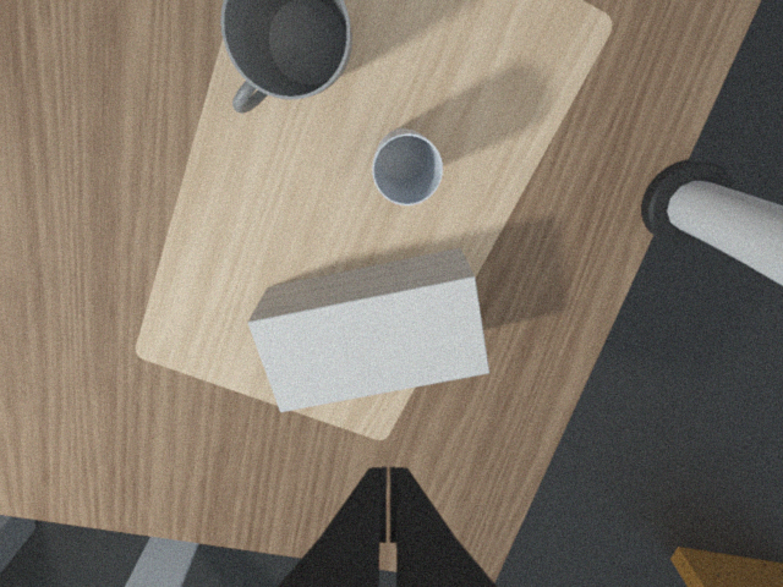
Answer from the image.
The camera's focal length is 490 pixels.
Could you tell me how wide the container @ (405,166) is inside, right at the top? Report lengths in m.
0.057
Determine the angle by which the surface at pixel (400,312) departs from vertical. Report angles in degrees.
90
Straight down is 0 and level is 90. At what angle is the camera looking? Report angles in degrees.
23
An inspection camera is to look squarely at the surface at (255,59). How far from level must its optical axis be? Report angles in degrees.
4
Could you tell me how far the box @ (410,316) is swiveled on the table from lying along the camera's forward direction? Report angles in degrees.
81
